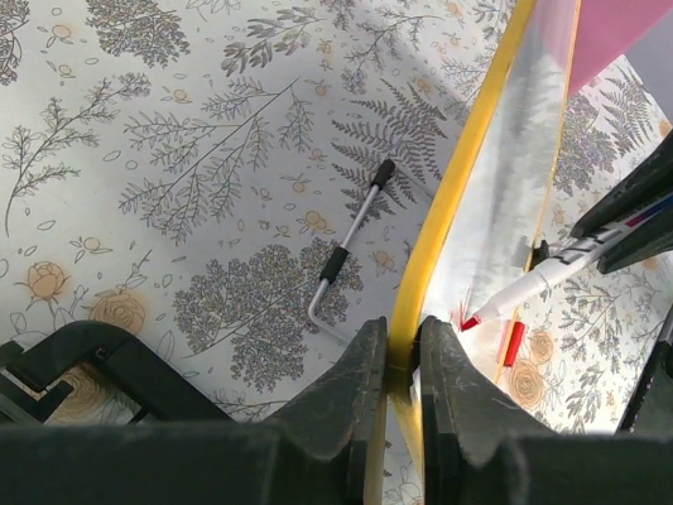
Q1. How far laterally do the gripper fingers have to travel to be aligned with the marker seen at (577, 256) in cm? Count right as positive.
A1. +6.1

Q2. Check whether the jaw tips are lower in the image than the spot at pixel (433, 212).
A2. yes

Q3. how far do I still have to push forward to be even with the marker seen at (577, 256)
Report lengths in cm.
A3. 4.9

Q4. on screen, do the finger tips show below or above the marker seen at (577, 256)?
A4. below

